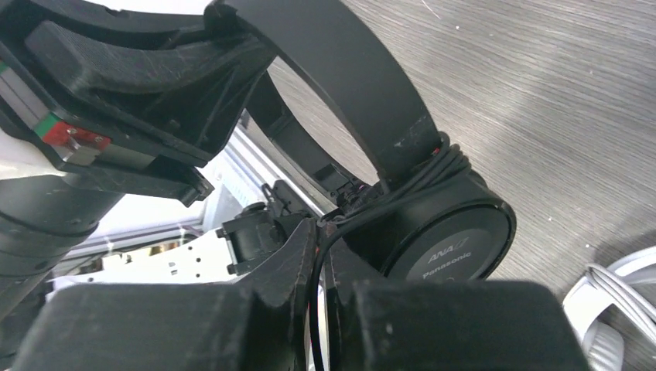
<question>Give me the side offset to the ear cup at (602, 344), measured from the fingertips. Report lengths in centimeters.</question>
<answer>Right by 20.5 cm</answer>
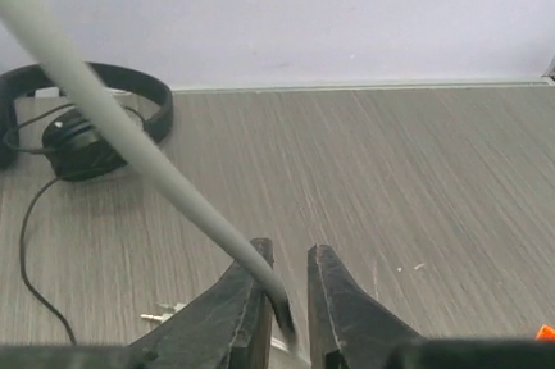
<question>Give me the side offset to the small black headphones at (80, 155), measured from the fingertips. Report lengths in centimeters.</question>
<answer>Left by 15.3 cm</answer>
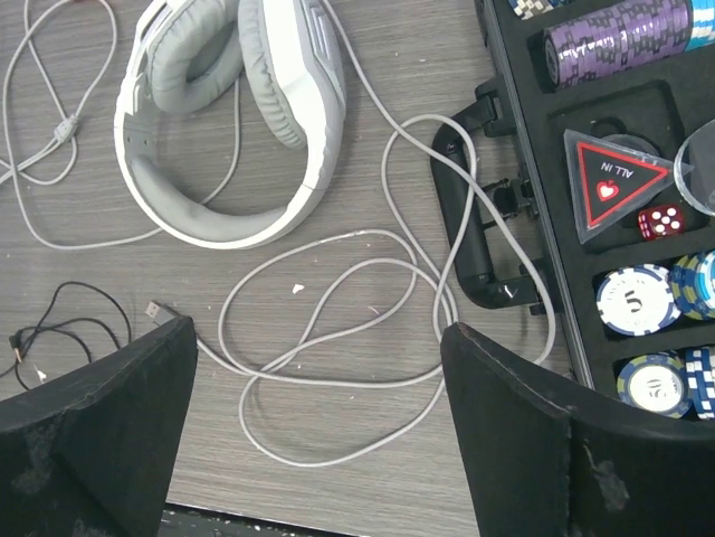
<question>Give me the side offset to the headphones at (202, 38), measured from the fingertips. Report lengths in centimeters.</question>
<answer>Left by 8.5 cm</answer>
